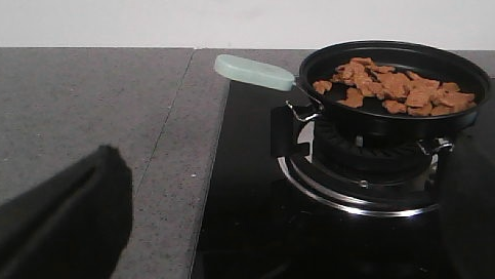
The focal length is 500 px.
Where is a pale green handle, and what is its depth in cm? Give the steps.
Pixel: (236, 68)
Endpoints: (214, 63), (294, 82)
Size in pixels = √((294 - 214)² + (82 - 63)²) = 82 px
Real size ≈ 6.4 cm
Depth = focal length × real size / size in pixels = 500 × 6.4 / 82 = 39.0 cm
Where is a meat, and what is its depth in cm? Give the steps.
Pixel: (409, 92)
Endpoints: (332, 77), (473, 100)
Size in pixels = √((473 - 332)² + (100 - 77)²) = 143 px
Real size ≈ 12.7 cm
Depth = focal length × real size / size in pixels = 500 × 12.7 / 143 = 44.4 cm
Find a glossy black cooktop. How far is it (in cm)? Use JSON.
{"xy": [291, 270], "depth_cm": 35.1}
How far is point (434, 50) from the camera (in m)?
0.501
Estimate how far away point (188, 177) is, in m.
0.450
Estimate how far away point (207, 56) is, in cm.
69.1
